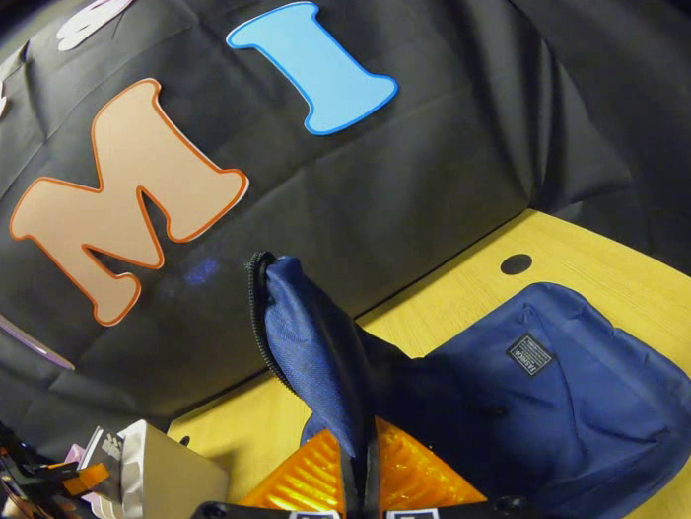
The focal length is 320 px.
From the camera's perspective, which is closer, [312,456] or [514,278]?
[312,456]

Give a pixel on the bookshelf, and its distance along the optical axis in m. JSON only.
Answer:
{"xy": [167, 483], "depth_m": 0.227}

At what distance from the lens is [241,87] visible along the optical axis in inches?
9.95

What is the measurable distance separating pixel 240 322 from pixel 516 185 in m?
0.396

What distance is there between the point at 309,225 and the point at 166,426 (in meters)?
0.529

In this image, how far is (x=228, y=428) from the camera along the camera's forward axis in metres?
0.389

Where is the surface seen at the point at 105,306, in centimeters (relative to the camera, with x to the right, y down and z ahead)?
(-31.1, 5.8, 31.7)

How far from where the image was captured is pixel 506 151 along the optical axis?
0.324 metres

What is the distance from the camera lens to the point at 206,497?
254mm

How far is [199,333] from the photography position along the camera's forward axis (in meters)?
0.366

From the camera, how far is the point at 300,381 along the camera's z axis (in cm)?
10.3

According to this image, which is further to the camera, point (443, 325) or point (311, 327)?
point (443, 325)

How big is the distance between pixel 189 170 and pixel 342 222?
17.2 centimetres

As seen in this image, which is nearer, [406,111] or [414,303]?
[406,111]

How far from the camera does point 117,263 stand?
29.9 cm

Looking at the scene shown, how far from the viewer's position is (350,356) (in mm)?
125

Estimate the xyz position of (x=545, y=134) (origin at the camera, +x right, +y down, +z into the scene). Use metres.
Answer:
(0.247, -0.188, 0.313)

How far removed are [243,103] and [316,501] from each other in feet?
1.086
